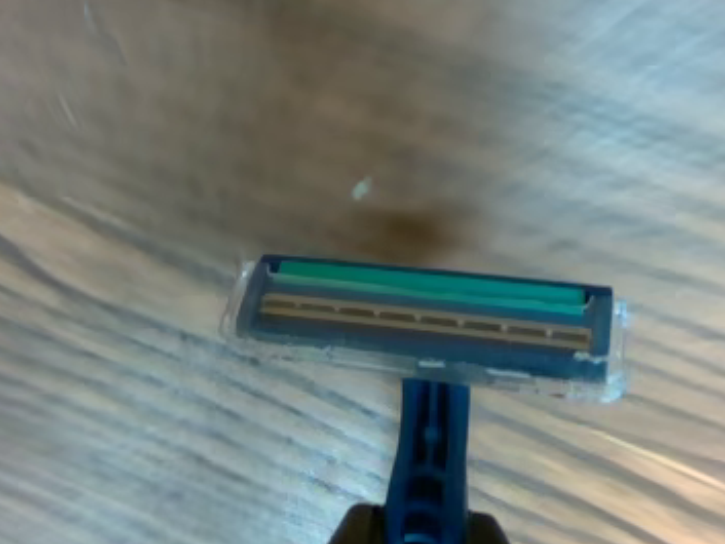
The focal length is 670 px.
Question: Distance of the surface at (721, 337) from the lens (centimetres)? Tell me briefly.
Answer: About 10.9 cm.

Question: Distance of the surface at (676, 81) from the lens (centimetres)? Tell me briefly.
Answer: About 9.8 cm.

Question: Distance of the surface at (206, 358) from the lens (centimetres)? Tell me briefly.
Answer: About 11.6 cm.

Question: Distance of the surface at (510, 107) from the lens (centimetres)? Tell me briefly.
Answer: About 10.1 cm.

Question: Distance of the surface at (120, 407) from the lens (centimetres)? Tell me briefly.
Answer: About 11.9 cm.

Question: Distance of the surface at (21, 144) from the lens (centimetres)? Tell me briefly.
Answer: About 10.7 cm.

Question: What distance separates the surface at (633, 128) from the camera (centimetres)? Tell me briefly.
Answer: About 10.0 cm.

